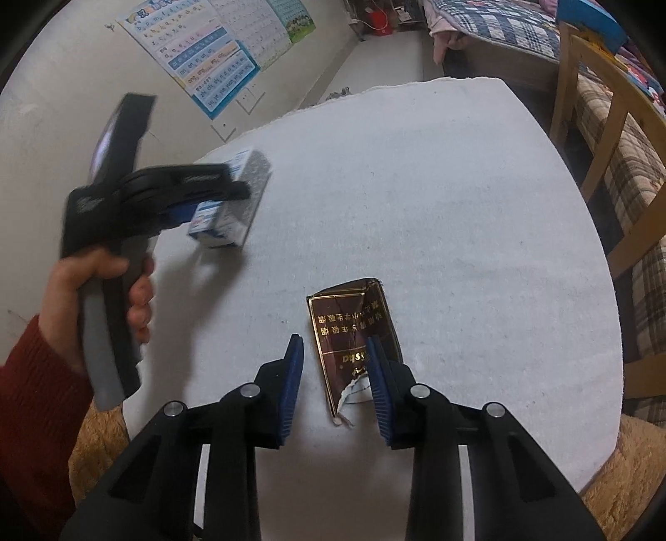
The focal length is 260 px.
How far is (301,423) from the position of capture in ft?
0.514

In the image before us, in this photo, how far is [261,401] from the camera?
0.247 feet

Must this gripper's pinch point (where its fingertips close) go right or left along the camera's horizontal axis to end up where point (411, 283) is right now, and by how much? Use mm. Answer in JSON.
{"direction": "right", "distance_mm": 51}

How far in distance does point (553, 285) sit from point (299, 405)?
195 mm

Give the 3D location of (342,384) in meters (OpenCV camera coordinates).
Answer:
(0.005, 0.067, 0.154)

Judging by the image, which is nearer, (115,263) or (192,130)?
(115,263)

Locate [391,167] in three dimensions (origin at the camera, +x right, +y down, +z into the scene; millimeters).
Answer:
(52, -102, 211)

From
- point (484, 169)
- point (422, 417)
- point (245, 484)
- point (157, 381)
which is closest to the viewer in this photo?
point (245, 484)

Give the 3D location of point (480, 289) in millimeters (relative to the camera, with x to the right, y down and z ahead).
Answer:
(95, 6, 146)

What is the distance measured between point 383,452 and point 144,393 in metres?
0.290

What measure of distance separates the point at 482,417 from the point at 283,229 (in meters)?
0.212

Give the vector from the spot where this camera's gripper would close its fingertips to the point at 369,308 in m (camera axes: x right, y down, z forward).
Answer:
(0.021, -0.019, 0.030)

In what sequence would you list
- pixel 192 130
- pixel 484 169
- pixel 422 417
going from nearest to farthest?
pixel 422 417 < pixel 484 169 < pixel 192 130

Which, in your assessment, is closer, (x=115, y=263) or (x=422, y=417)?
(x=422, y=417)

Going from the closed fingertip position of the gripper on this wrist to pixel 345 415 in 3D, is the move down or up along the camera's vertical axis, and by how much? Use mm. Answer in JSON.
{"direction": "down", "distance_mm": 51}

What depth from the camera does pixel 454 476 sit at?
1.73 inches

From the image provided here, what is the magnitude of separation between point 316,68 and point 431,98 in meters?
1.393

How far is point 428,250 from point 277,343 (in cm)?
13.1

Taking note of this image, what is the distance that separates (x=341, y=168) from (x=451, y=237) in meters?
0.128

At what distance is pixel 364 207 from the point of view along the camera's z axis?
205 millimetres

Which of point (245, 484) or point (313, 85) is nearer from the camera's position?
point (245, 484)

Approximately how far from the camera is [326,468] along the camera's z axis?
13.8 cm

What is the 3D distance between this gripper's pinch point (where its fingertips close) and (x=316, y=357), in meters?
0.047

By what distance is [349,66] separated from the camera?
4.274 feet

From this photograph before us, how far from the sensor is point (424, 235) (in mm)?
176

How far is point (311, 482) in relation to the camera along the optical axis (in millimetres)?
136

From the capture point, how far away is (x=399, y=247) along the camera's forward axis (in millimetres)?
180
